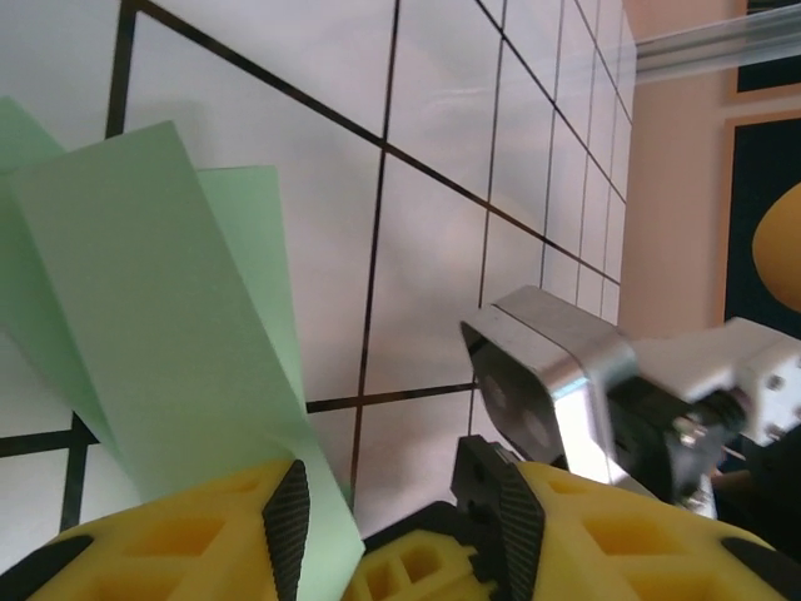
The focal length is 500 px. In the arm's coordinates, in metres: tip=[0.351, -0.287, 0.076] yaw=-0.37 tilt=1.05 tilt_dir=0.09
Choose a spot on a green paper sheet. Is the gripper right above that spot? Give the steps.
Green paper sheet: pixel (31, 316)
Where the gripper would land: (188, 423)
Error right in the picture ~ -0.035 m
Error up in the picture ~ 0.032 m
Picture right, in the arm's axes = (cos(yaw), sin(yaw)) = (cos(-0.37), sin(-0.37)) = (0.932, -0.362)
Picture up, in the arm's axes = (-sin(yaw), cos(yaw)) = (0.362, 0.932)
Move = error right * picture right + error up * picture up = -0.035 * (0.932, -0.362) + 0.032 * (0.362, 0.932) = (-0.021, 0.042) m
Goal = tip + move = (0.351, -0.287) + (-0.021, 0.042) = (0.330, -0.245) m
Distance to move = sqrt((-0.021)**2 + 0.042**2) = 0.047 m
Lined up (within 0.02 m)? 0.047 >= 0.02, so no
